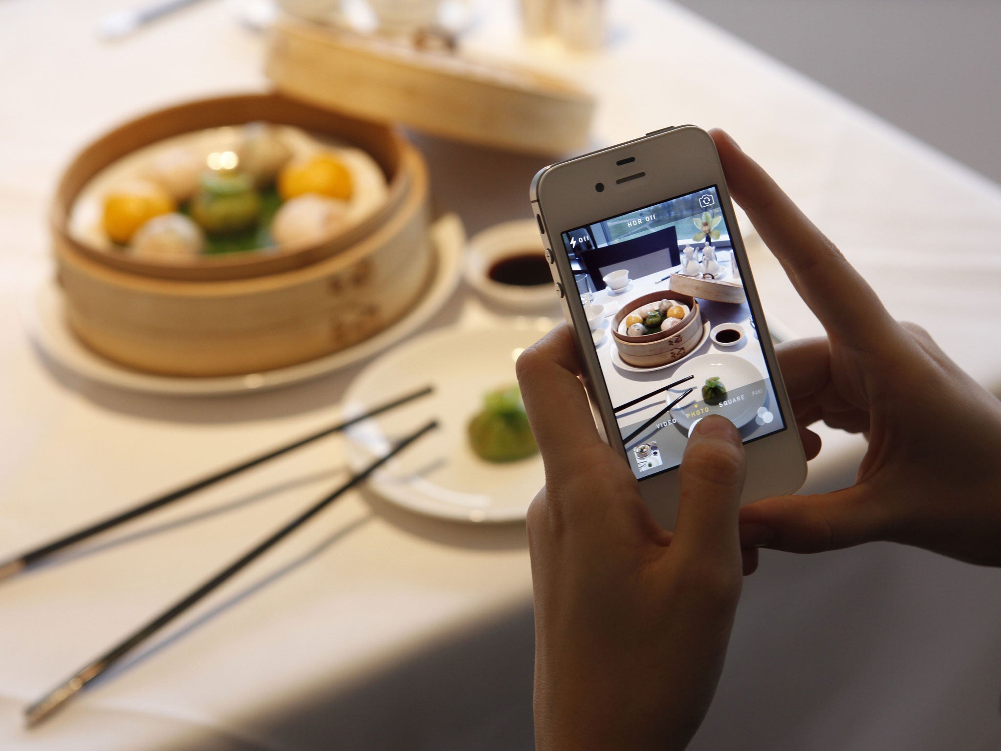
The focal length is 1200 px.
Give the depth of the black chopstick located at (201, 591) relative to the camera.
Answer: 47.0 cm
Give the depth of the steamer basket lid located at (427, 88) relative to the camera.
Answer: 63.8 cm
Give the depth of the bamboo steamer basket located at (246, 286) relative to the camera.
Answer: 55.8 cm
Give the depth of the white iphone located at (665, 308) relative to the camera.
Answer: 42.1 cm
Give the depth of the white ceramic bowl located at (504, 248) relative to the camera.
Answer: 63.6 cm
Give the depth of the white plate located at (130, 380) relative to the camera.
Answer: 56.6 cm
